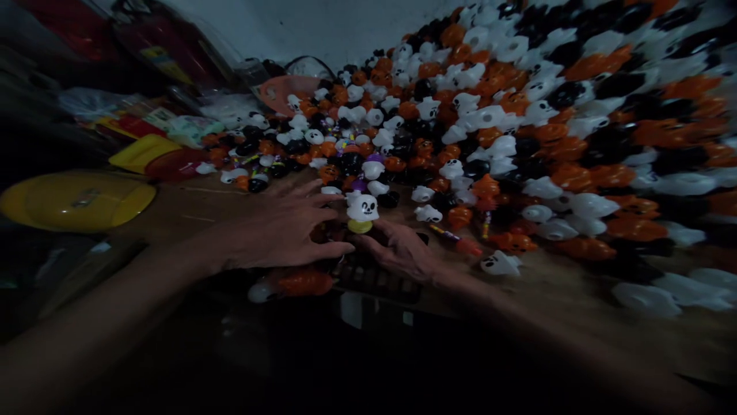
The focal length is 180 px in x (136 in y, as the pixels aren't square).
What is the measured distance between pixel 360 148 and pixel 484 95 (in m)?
0.241

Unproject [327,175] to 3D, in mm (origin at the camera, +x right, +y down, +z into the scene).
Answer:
(-87, -77, 347)

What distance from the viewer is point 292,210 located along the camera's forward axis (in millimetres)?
169

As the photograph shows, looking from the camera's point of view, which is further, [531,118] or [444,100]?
[444,100]

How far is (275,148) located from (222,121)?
434 mm

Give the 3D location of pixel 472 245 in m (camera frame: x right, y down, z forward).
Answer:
(0.140, 0.073, 0.253)

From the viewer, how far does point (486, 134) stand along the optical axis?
297 millimetres

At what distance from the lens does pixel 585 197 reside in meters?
0.230

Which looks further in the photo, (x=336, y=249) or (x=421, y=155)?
(x=421, y=155)

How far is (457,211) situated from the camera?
0.912ft

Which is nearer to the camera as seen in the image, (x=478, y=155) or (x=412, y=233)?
(x=412, y=233)

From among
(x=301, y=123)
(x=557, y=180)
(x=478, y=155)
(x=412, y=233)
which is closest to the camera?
(x=412, y=233)

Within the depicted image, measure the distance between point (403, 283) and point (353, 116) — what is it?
1.390 ft

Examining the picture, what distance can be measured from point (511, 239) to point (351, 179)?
0.283m

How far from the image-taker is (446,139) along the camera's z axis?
32.7 cm

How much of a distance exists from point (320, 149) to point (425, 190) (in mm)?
256

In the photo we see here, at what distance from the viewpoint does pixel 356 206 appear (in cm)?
20.8

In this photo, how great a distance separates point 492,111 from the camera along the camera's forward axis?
0.272 metres

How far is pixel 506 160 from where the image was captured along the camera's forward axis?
0.283m

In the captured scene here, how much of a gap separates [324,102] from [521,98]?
435mm

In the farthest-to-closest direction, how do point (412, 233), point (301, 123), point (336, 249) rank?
point (301, 123) > point (412, 233) > point (336, 249)

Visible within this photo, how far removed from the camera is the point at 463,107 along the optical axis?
0.304m

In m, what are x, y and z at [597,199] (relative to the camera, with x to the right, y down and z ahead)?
(0.278, -0.011, 0.223)
